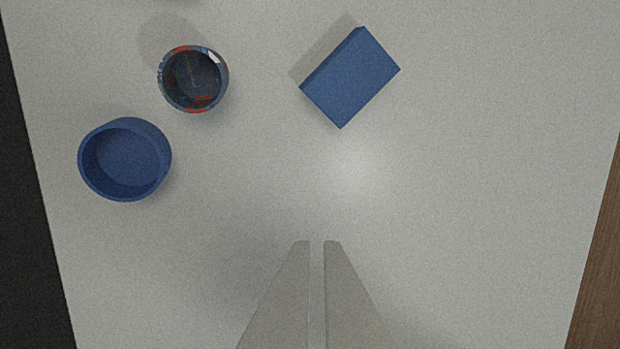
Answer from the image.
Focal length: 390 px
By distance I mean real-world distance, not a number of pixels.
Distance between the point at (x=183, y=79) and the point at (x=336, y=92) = 12.8 centimetres
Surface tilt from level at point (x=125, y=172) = 0°
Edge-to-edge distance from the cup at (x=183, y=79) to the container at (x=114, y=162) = 3.6 centimetres
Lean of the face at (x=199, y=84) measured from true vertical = 90°
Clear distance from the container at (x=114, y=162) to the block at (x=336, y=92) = 12.5 centimetres
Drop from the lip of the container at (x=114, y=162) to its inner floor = 3.0 centimetres
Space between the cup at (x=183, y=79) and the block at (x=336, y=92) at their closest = 5.9 centimetres
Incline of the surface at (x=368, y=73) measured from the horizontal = 0°
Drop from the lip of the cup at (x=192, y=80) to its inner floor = 4.7 centimetres
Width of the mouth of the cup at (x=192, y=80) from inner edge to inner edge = 4.2 centimetres
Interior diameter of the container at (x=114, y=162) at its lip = 6.0 centimetres
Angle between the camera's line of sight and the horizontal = 70°
